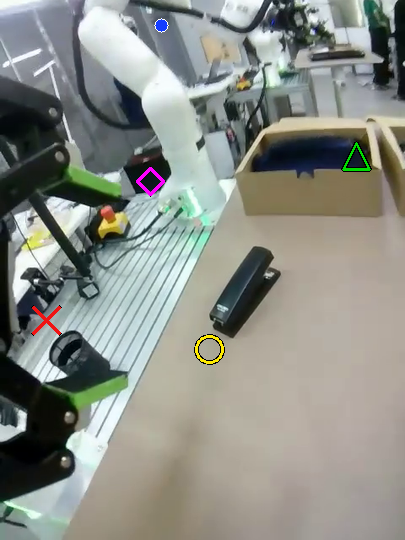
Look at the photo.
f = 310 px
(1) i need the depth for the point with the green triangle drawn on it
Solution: 0.445 m
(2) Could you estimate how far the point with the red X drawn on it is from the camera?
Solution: 0.743 m
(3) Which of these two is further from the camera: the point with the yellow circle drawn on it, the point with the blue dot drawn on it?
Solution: the point with the blue dot drawn on it
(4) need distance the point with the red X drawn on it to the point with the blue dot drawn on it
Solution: 5.106 m
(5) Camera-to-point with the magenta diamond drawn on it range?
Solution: 2.221 m
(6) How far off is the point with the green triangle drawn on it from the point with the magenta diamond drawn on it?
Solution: 1.945 m
